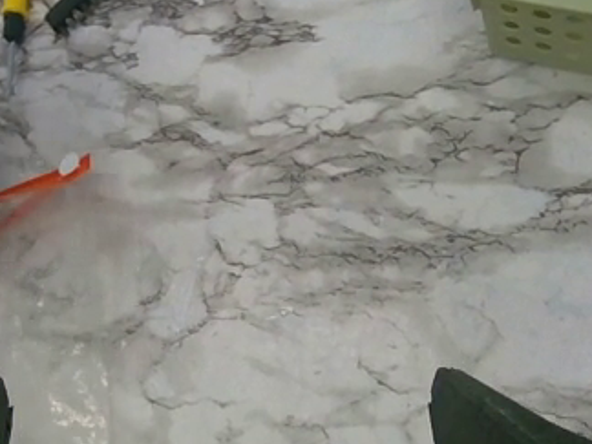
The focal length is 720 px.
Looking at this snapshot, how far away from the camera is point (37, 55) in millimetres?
505

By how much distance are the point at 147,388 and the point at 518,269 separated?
0.690 feet

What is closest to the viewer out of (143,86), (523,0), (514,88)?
(523,0)

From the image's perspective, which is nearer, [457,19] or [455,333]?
[455,333]

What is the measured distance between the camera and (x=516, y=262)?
1.179 ft

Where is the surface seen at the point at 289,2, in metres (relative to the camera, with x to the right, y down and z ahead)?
(-0.005, -0.132, 0.450)

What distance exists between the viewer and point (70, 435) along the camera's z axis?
0.405m

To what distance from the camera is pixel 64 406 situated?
0.413 meters

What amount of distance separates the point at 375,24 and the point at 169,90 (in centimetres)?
13.3

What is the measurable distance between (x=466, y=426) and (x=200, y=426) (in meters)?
0.283

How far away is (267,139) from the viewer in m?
0.425

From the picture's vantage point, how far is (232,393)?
1.256 feet

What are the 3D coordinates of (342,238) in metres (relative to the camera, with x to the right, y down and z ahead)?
(0.025, 0.010, 0.391)

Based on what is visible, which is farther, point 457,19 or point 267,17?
point 267,17

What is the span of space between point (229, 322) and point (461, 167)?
0.149 m

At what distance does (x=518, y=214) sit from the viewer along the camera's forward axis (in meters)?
0.366

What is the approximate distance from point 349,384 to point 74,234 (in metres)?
0.202

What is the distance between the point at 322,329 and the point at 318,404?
0.039 meters

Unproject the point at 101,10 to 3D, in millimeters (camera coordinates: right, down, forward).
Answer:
(-134, -144, 498)

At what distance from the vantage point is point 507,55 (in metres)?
0.391

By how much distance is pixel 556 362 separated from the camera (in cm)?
33.9

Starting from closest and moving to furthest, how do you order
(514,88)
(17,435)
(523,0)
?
1. (523,0)
2. (514,88)
3. (17,435)

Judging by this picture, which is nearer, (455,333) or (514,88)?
(455,333)
